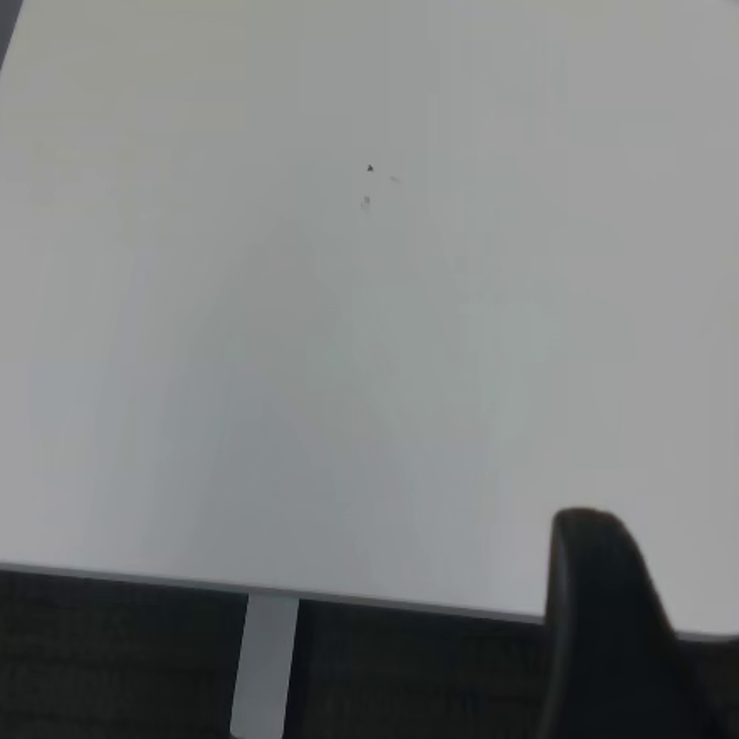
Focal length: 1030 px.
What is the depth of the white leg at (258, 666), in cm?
117.4
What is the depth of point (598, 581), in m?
0.106
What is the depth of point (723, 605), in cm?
46.4
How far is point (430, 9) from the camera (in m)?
0.613
